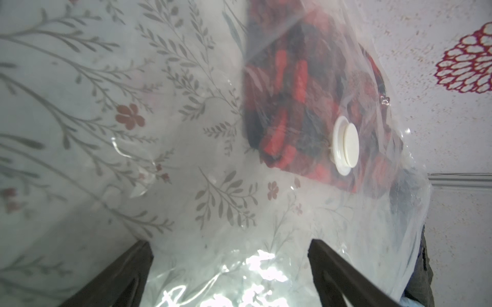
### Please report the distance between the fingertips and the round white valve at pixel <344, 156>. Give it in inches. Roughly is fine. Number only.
6

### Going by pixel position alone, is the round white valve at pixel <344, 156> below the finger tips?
no

